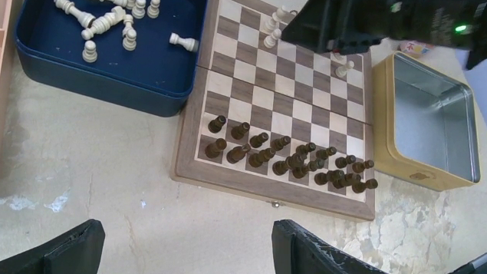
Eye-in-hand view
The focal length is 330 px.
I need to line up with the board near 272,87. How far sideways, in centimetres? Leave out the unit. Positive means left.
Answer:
-9.4
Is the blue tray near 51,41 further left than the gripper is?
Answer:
yes
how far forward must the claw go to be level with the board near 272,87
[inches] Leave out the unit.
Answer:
11.9
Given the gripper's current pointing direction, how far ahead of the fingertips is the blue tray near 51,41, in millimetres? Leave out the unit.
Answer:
283
